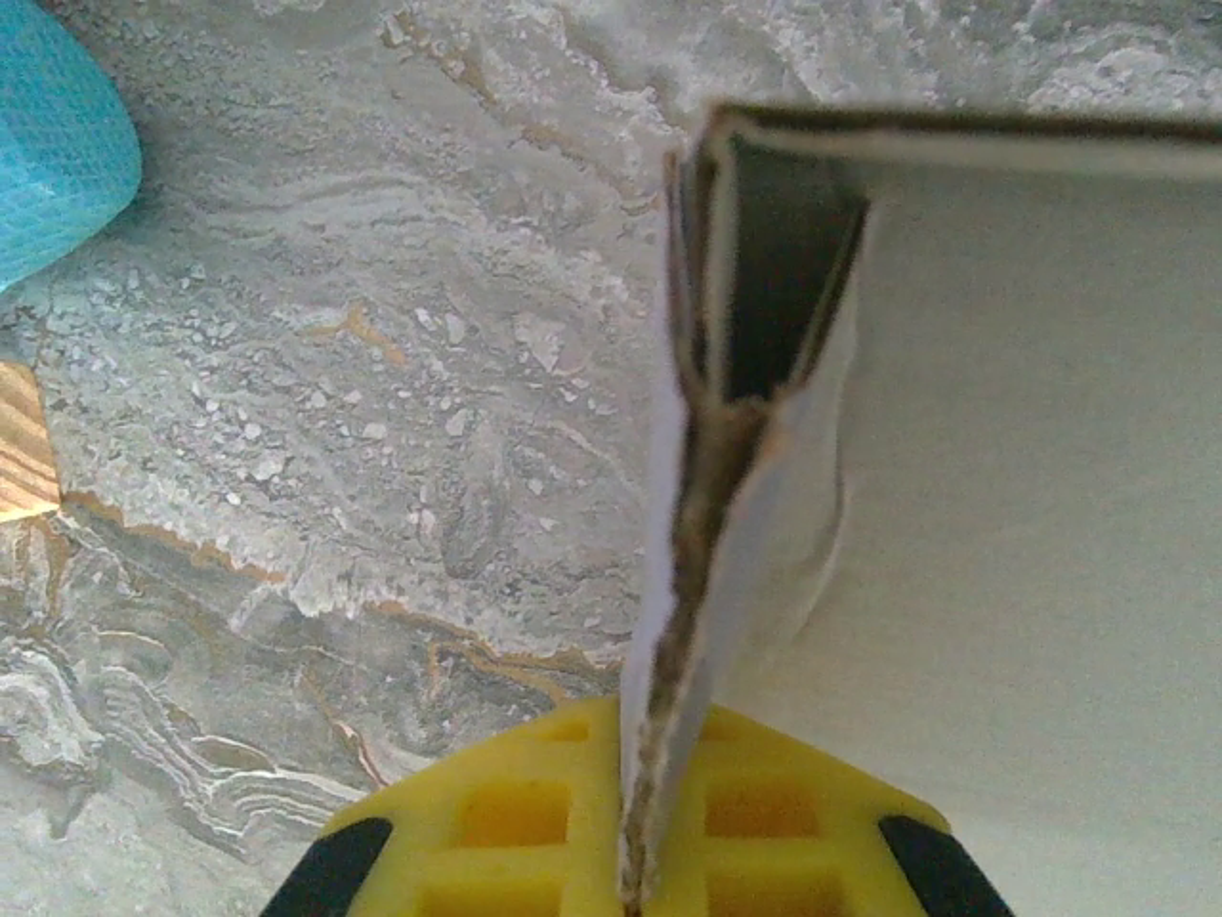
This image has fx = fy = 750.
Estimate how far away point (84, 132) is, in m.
0.121
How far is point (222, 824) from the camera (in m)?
0.144
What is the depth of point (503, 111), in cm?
13.3
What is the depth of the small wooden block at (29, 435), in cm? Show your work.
Actual size ≈ 2.9 cm
Edges: (29, 369), (29, 514)
Size in the image = 514 - 369 = 145 px
Depth = focal length × actual size / size in the image = 750 × 2.9 / 145 = 15.0 cm
